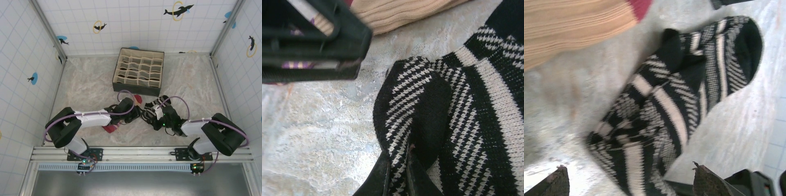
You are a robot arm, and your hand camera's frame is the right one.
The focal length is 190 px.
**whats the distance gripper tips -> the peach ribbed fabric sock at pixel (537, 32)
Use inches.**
3.2 inches.

